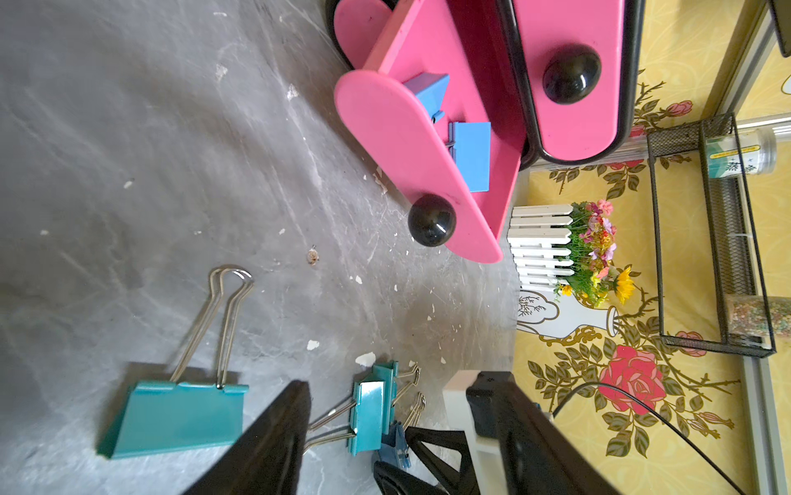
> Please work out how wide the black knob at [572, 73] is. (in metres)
0.030 metres
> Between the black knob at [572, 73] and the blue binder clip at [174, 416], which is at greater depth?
the black knob
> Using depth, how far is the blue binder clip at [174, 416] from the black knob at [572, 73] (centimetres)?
26.4 centimetres
